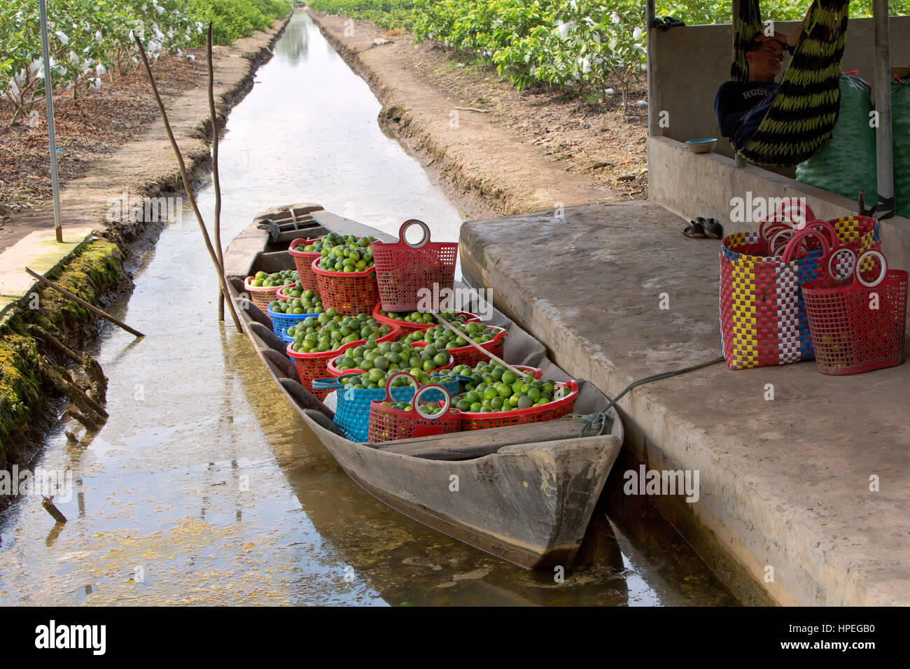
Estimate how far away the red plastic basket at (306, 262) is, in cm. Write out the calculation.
Edges: (305, 238), (304, 289)
Actual span ≈ 38.0 cm
Apparent span = √((305 − 304)² + (289 − 238)²) = 51 px
Focal length ≈ 890 px
Distance from the camera = focal length × actual span ÷ apparent span = 890 × 38.0 ÷ 51 = 663.1 cm
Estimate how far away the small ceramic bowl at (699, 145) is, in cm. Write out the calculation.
Edges: (685, 143), (717, 139)
Actual span ≈ 27.4 cm
Apparent span = √((717 − 685)² + (143 − 139)²) = 32 px
Distance from the camera = focal length × actual span ÷ apparent span = 890 × 27.4 ÷ 32 = 762.1 cm
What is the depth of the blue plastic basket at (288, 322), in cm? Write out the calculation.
Edges: (268, 309), (318, 315)
Actual span ≈ 36.3 cm
Apparent span = √((318 − 268)² + (315 − 309)²) = 50 px
Distance from the camera = focal length × actual span ÷ apparent span = 890 × 36.3 ÷ 50 = 646.1 cm
